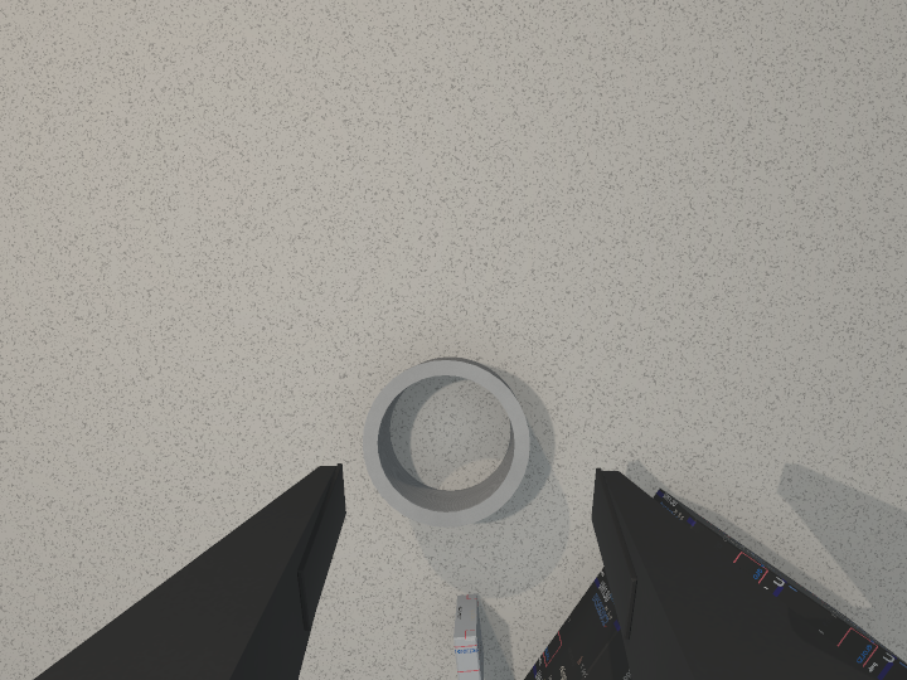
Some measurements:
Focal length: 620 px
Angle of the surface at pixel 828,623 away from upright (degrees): 90
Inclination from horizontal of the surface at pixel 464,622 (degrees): 90
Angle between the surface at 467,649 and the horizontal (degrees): 0
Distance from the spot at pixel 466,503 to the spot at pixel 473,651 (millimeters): 78
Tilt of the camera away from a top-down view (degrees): 3
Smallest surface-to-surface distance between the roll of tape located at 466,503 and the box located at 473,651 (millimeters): 58
